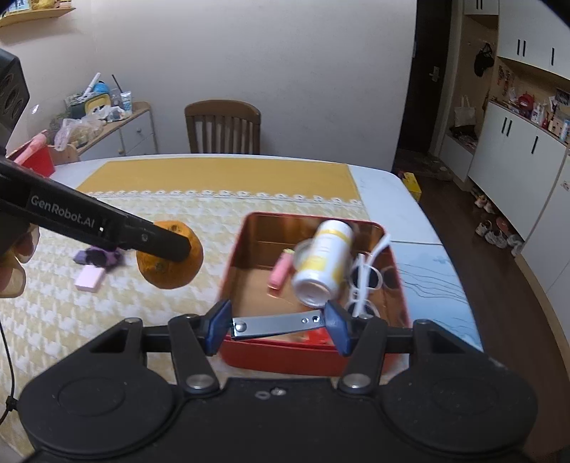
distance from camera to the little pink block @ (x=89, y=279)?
approximately 12in

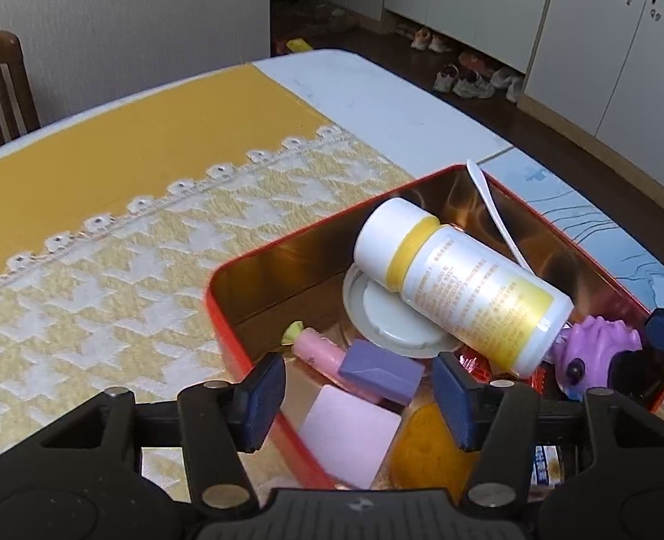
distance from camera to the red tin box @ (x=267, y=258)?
approximately 9in

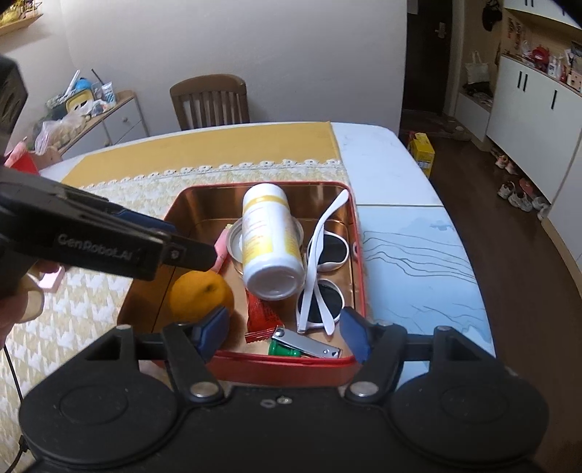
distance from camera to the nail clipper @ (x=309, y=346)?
approximately 8in

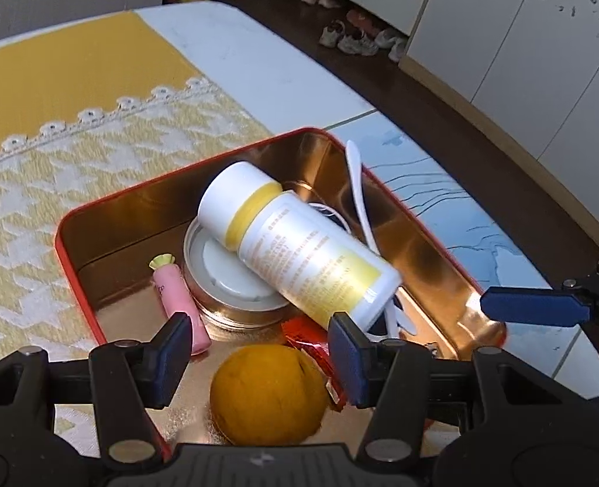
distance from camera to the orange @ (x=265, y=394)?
approximately 7in

